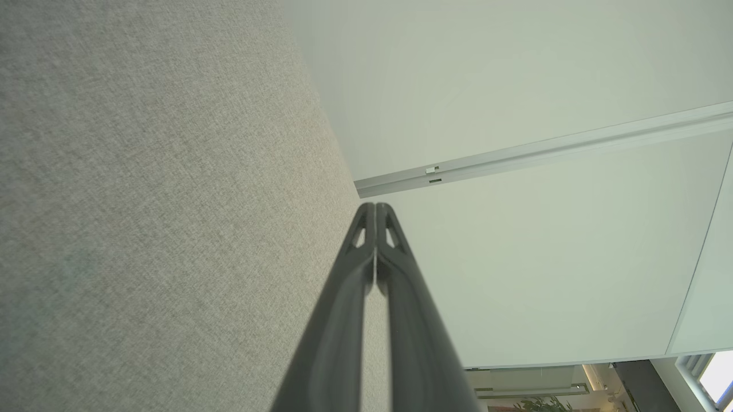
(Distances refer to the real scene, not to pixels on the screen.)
distance from point column 362, row 123 to point column 379, row 107 is roughly 6 centimetres
distance from point column 95, row 83 to point column 245, row 35 is roughly 15 centimetres
distance from point column 201, row 80 to point column 76, row 50 is roughly 7 centimetres
Relative to the camera, point column 201, row 80 sits at a depth of 19 centimetres.
In camera coordinates, point column 379, row 107 has a depth of 71 centimetres.
The scene depth at point column 673, row 60 is 53 centimetres.
